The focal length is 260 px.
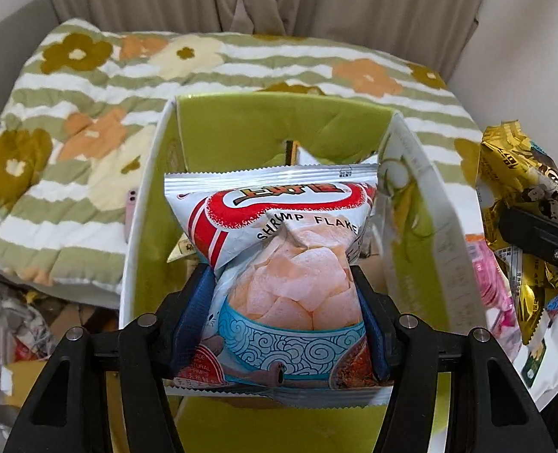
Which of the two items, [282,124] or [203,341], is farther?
[282,124]

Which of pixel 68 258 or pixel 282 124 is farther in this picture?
pixel 68 258

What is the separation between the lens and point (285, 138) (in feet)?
0.919

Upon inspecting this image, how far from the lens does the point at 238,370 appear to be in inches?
2.97

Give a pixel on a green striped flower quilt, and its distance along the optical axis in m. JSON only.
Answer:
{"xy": [86, 91], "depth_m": 0.585}

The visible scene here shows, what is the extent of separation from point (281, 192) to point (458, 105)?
1.178 m

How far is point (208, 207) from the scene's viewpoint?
110mm

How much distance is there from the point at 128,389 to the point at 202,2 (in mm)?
1315

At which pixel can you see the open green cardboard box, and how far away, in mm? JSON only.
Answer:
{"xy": [421, 215], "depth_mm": 242}

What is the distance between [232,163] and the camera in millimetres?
289

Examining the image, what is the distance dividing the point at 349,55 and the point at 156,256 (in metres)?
1.071

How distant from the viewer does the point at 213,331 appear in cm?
8.5

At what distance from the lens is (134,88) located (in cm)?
66.7

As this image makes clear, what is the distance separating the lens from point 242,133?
0.866 ft

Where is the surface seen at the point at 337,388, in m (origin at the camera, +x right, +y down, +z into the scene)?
(0.019, 0.053, 0.074)

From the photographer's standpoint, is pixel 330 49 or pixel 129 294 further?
pixel 330 49

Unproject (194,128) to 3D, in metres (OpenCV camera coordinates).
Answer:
(-0.086, -0.097, 0.245)

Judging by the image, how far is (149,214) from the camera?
170mm
